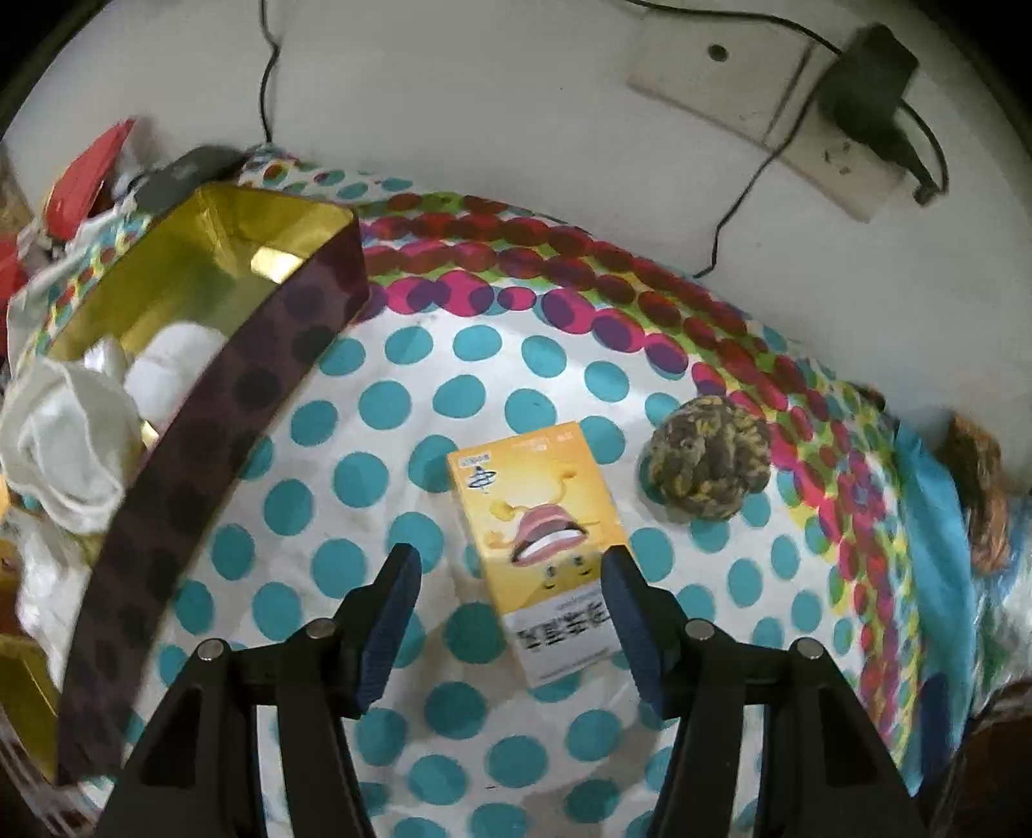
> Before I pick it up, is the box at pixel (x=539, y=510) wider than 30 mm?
yes
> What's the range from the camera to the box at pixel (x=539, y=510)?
12.4 cm from the camera.
